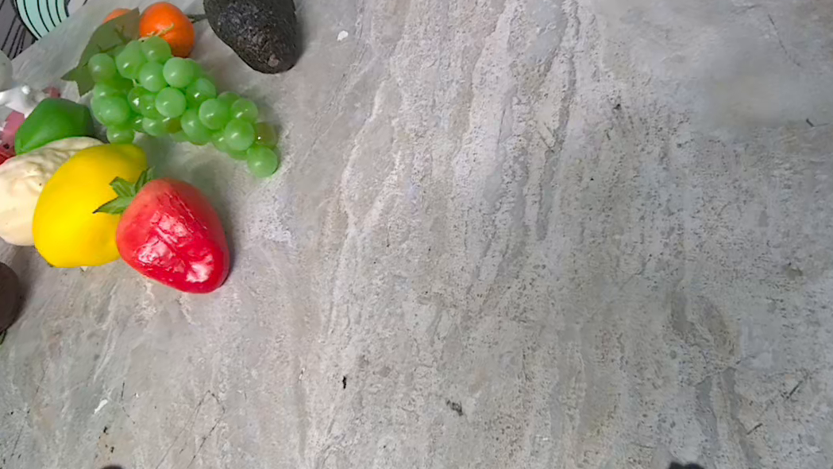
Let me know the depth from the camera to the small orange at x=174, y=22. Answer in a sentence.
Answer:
Seen from the camera, the small orange at x=174, y=22 lies at a depth of 41.8 cm.
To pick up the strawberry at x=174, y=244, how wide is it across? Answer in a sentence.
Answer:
The physical width of the strawberry at x=174, y=244 comes out to 6.8 cm.
